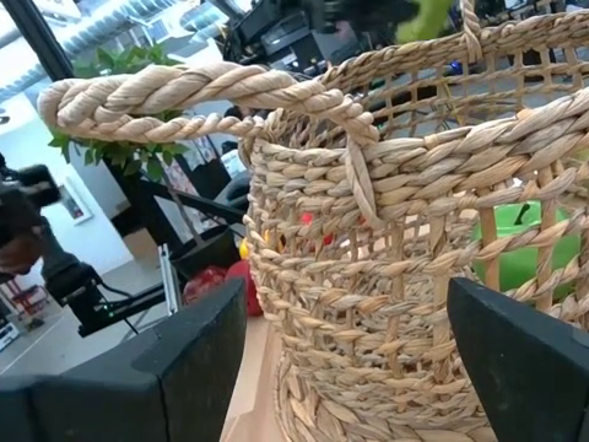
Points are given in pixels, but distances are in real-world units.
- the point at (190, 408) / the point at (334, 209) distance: 11 centimetres
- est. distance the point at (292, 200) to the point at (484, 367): 11 centimetres
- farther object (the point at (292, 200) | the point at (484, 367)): the point at (292, 200)
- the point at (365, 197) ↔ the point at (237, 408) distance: 33 centimetres
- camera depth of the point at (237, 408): 41 centimetres
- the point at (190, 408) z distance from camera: 7 centimetres
